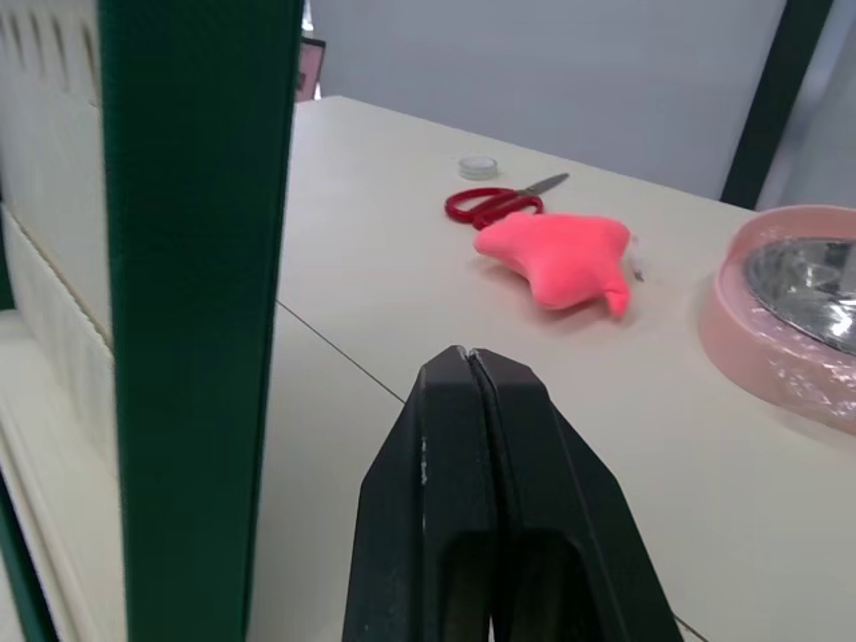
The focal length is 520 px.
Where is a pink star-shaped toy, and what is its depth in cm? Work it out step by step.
Position in the image: (569, 254)
Opposite edges: (488, 256), (619, 267)
Apparent size = sqrt((619 - 488)^2 + (267 - 256)^2) = 131 px
Physical size: about 9.1 cm
Distance = focal length * physical size / apparent size = 520 * 9.1 / 131 = 36.1 cm
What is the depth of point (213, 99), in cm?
7.9
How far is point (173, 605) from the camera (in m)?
0.12
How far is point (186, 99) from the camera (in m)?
0.08
